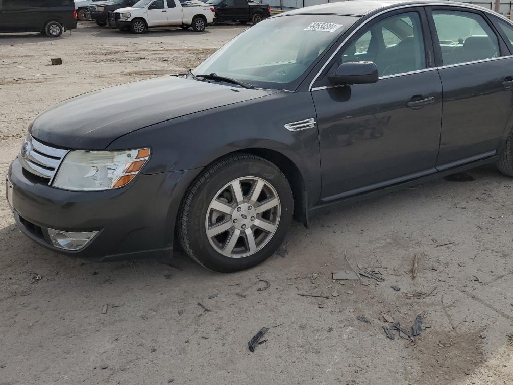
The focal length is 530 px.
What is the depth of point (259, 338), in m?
2.762
